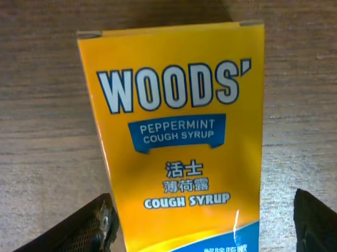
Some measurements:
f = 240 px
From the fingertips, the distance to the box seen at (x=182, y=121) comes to 39 millimeters.
